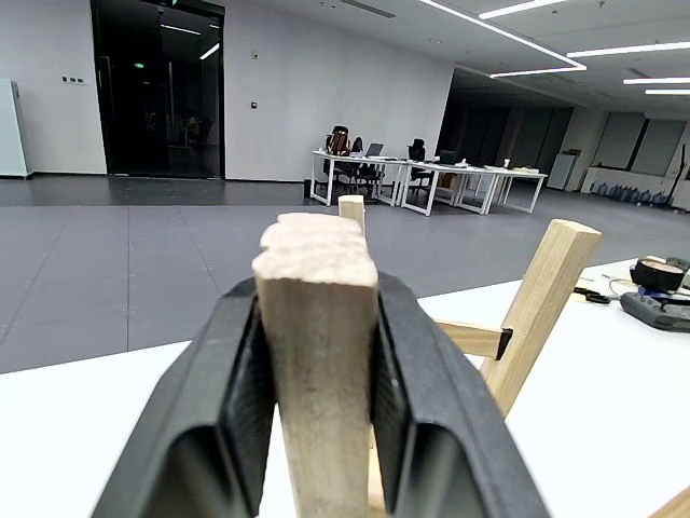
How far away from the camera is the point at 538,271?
0.702 feet

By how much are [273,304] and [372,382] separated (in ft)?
0.093

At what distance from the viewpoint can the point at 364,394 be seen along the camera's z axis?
0.239ft

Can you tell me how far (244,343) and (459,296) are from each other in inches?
24.39

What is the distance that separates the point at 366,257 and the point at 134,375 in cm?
39.4

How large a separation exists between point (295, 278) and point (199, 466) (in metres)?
0.034

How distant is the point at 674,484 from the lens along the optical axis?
12.05 inches

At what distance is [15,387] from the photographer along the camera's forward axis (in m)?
0.325

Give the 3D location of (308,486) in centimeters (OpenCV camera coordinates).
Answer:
(-0.9, 5.9, 9.0)

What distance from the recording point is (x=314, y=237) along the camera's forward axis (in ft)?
0.250

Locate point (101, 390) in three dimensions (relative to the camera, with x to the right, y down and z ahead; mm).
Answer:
(-248, 124, 339)

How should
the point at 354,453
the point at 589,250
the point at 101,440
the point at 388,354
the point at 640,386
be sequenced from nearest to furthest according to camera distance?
the point at 388,354
the point at 354,453
the point at 589,250
the point at 101,440
the point at 640,386

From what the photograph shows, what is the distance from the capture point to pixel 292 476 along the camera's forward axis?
90 millimetres

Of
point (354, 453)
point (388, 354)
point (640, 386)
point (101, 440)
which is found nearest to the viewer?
point (388, 354)

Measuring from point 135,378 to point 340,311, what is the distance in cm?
39.0

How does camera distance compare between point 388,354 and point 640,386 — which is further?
point 640,386

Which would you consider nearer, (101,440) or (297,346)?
(297,346)

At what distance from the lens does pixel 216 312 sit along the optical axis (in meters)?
0.068

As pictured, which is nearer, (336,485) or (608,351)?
(336,485)

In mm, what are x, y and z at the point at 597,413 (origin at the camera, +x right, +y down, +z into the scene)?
(307, 171, 390)

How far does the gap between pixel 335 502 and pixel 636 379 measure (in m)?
0.564

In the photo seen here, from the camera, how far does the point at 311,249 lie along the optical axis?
0.070m

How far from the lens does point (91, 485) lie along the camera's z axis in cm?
25.1
